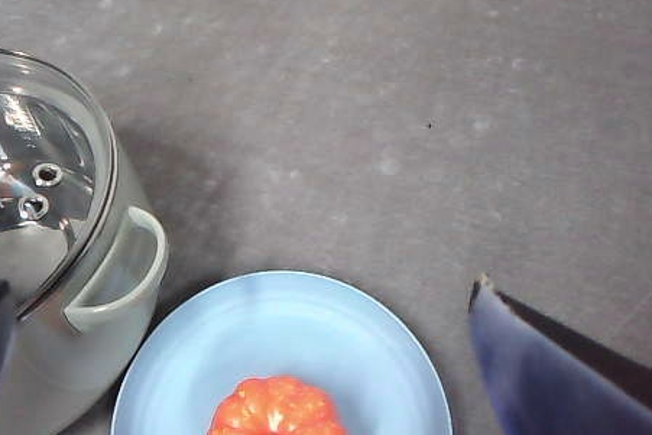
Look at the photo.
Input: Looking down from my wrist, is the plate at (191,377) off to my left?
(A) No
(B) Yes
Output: (B)
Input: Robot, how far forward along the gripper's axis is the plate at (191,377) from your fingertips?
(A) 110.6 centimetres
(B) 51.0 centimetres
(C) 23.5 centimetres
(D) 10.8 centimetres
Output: (C)
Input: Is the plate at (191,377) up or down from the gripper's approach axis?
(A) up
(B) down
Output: (B)
